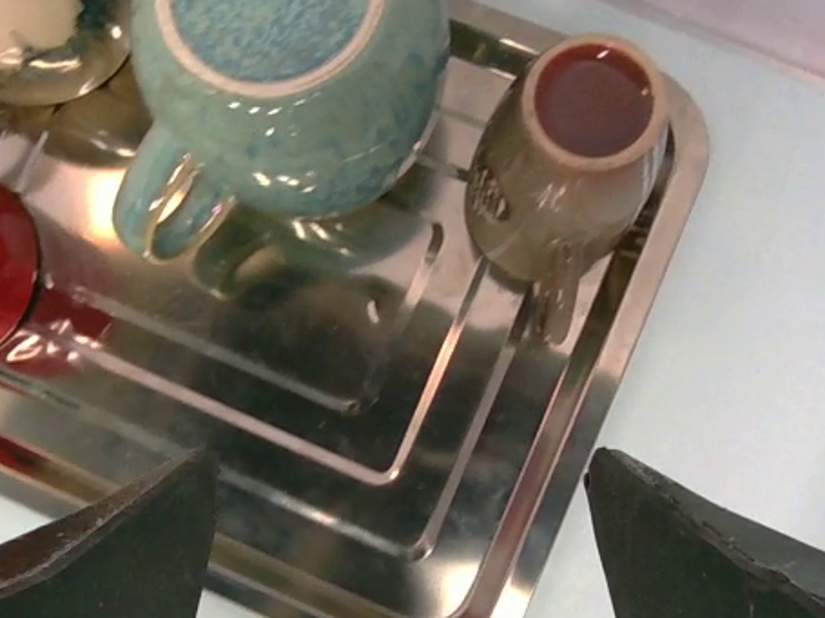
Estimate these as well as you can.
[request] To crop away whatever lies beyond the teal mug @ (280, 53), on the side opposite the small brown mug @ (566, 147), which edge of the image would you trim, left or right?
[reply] left
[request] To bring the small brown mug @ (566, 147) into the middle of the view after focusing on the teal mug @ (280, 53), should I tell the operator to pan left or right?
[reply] right
